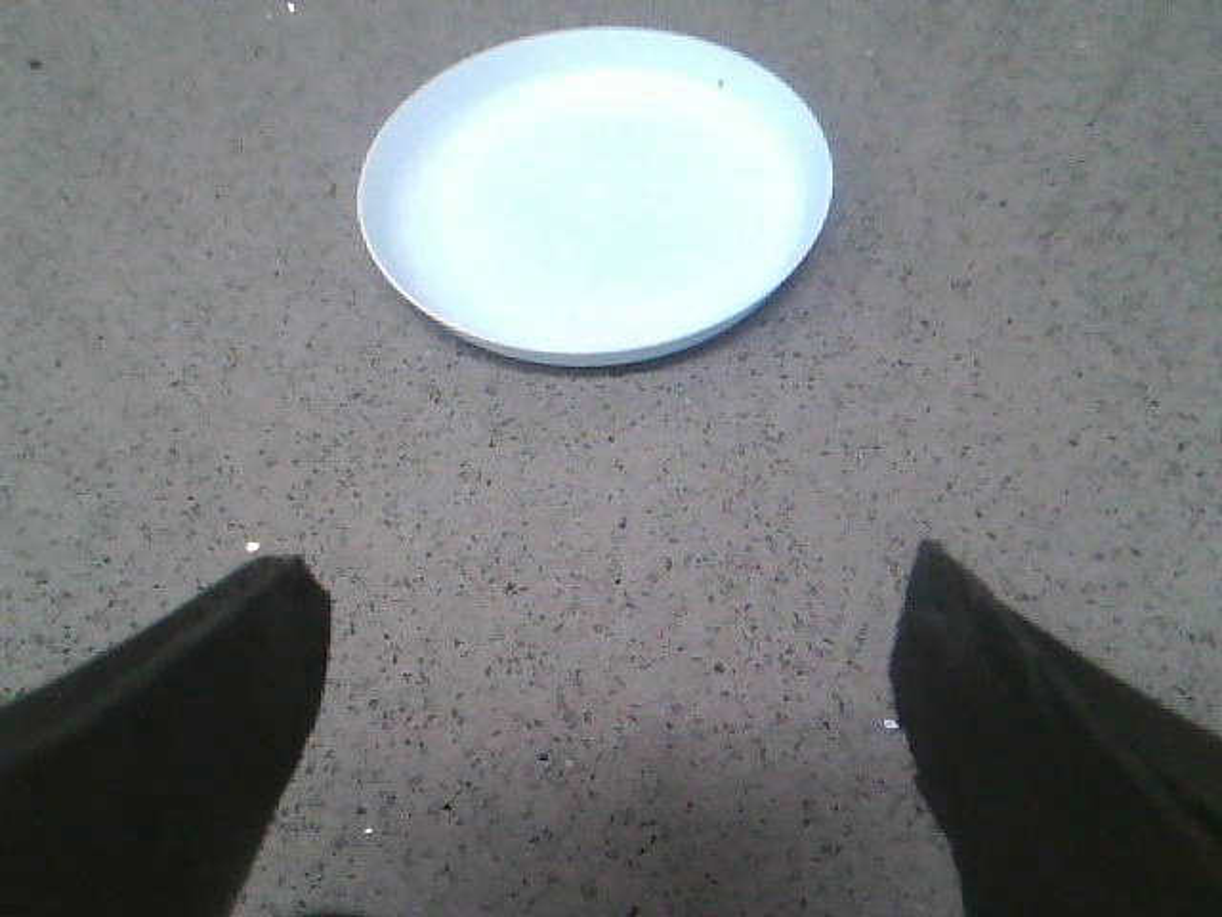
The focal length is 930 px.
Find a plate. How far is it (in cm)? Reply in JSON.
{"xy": [587, 195], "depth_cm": 38.7}
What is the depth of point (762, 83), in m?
0.395
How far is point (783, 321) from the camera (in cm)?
34.6
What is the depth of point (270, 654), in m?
0.094
